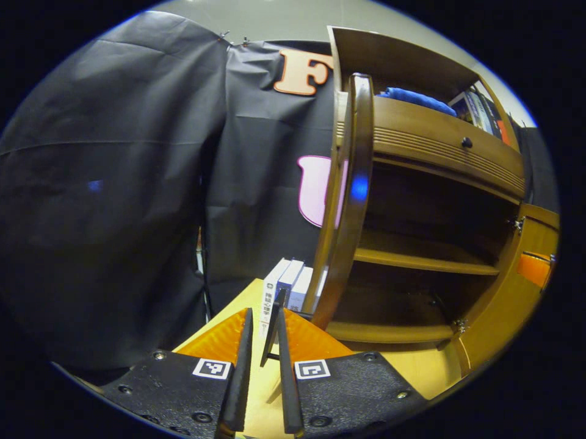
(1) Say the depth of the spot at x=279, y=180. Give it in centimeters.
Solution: 69.6
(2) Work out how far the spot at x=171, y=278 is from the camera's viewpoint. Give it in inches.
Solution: 21.0
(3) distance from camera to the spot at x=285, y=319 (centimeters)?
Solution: 12.0
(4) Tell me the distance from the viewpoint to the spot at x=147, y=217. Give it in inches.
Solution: 14.4
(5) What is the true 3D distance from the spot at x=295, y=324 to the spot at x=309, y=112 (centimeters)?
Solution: 76.1
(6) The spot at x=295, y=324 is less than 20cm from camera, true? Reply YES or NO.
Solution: YES
